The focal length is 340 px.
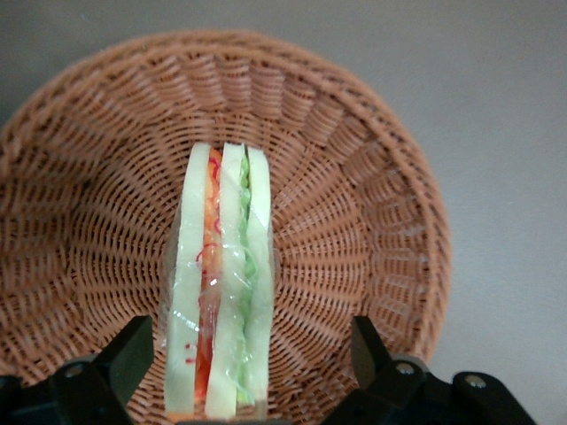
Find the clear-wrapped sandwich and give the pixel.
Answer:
(222, 282)

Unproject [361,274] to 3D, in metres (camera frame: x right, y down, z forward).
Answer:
(0.055, 0.041, 0.250)

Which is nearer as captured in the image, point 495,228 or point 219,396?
point 219,396

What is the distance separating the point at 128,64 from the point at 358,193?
0.159 metres

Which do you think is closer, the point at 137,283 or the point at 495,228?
the point at 137,283

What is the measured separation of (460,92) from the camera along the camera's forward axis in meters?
0.257

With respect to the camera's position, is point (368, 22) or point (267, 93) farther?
point (368, 22)

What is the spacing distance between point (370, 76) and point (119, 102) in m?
0.171

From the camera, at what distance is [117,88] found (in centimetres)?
19.2

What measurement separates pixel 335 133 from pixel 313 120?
0.053ft

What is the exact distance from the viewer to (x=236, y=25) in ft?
0.785

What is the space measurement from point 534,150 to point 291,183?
0.194 metres

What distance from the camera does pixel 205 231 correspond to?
178mm

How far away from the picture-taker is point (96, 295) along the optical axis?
23.9 centimetres

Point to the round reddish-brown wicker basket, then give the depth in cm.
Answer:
[353, 204], 24.3 cm

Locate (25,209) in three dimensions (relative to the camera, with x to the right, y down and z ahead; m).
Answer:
(-0.157, -0.005, 0.206)

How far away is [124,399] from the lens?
0.130 m

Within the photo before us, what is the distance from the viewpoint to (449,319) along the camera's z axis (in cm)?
27.5

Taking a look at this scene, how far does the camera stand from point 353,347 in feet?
0.418
